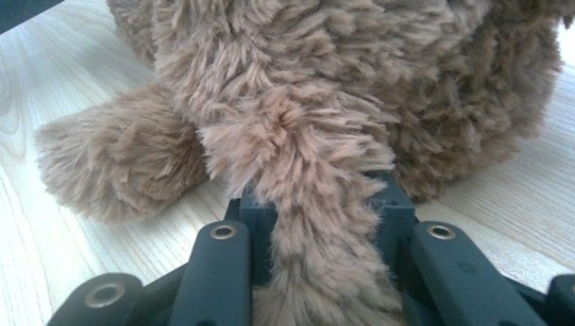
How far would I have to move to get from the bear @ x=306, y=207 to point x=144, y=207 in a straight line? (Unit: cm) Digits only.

10.2

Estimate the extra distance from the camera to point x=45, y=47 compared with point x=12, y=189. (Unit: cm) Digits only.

13.7

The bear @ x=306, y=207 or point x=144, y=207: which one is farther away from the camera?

point x=144, y=207

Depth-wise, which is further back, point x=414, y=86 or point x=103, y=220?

point x=103, y=220

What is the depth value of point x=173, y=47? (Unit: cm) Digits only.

8.4

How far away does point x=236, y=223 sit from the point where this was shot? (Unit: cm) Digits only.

7.5

